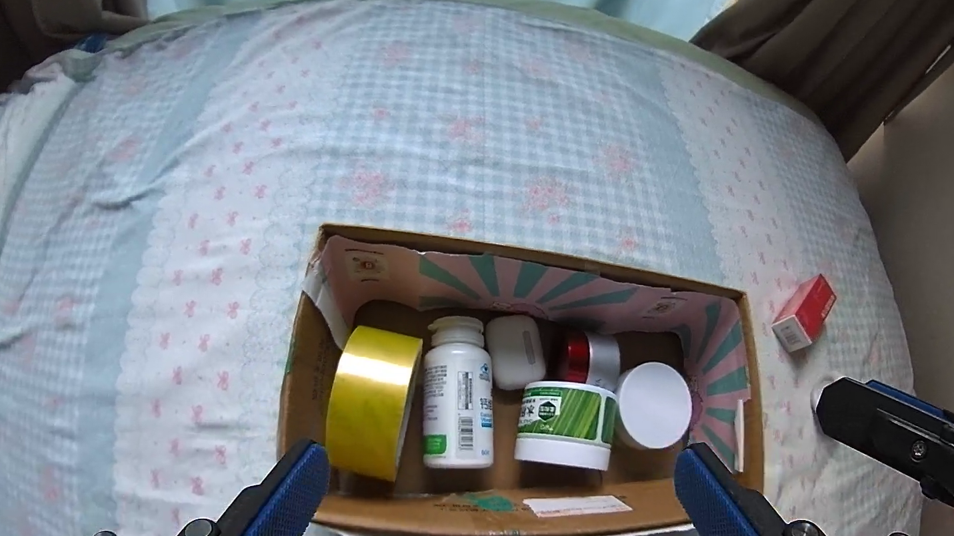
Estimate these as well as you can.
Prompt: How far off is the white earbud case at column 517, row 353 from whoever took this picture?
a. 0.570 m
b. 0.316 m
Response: b

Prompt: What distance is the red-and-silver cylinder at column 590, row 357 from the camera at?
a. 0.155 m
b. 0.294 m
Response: b

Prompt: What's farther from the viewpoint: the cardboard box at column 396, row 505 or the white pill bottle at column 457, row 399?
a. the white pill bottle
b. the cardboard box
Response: a

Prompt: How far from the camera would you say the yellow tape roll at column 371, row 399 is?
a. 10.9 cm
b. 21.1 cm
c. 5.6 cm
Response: b

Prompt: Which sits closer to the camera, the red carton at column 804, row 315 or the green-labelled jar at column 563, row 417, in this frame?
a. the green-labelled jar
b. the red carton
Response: a

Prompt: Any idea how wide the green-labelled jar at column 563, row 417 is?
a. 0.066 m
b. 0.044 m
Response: a

